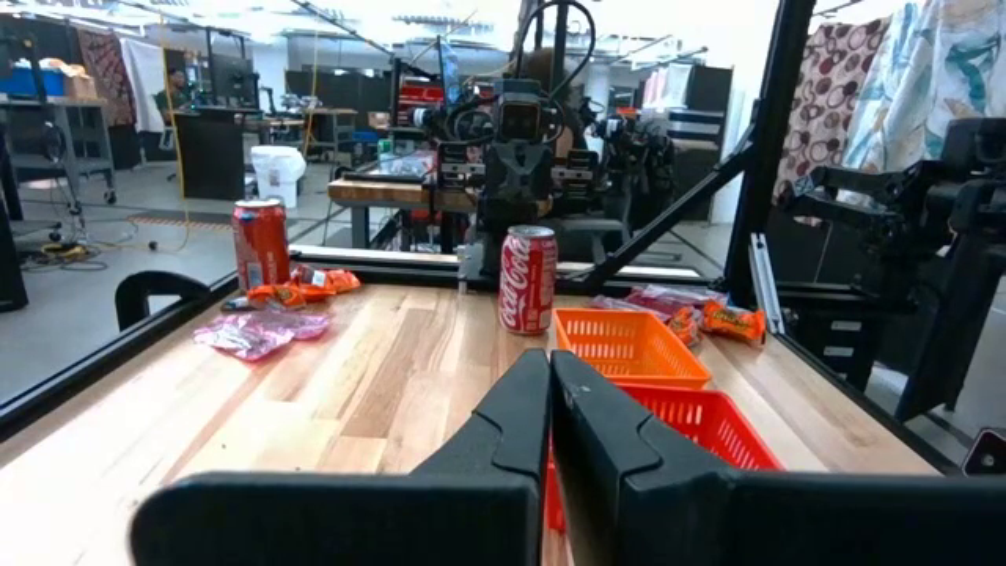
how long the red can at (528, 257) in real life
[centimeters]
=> Approximately 12.7 centimetres.
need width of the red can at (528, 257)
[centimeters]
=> Approximately 6.3 centimetres.
